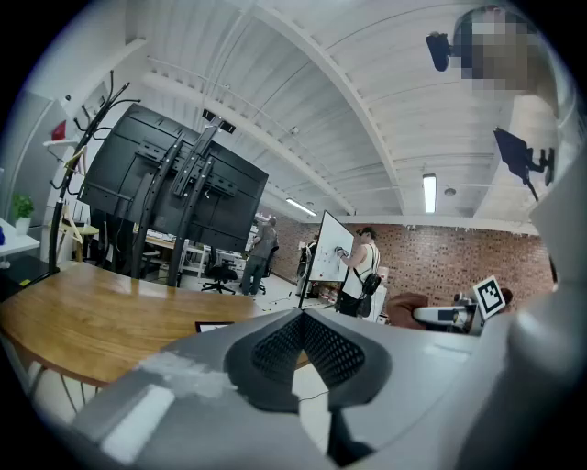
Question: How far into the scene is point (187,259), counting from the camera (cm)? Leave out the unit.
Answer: 290.3

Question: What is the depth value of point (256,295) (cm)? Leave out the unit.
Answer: 278.9

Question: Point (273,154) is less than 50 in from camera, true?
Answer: No

